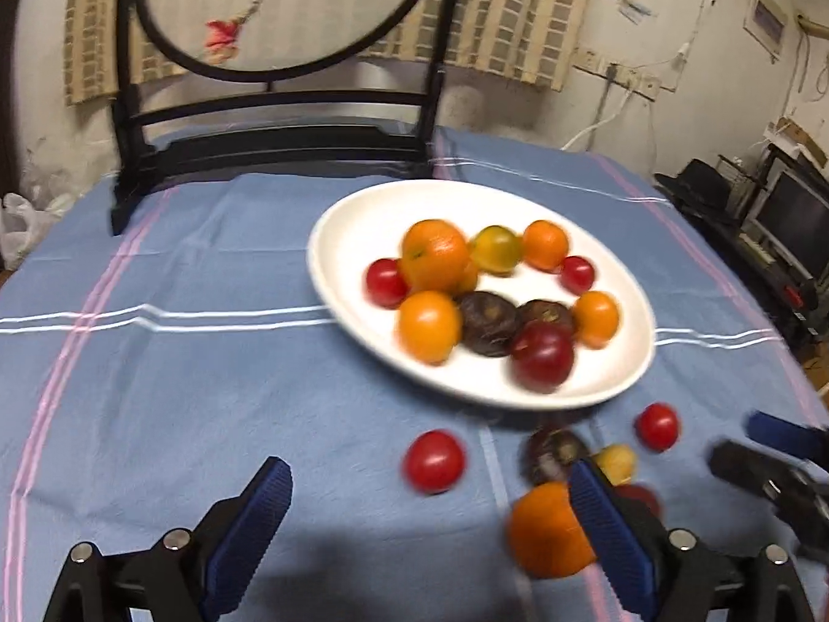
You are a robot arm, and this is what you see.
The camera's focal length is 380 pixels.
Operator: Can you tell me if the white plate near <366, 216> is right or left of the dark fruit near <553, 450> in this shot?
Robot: left
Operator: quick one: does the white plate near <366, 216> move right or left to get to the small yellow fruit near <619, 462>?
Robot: right
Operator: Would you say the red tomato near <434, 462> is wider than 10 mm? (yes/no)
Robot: yes
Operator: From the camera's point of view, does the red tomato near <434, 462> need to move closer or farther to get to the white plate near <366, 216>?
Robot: farther
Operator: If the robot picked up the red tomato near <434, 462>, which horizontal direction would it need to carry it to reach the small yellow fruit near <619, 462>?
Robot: right
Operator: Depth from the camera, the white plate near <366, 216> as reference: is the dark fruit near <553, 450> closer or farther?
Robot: closer
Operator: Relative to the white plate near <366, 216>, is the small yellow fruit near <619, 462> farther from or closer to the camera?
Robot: closer
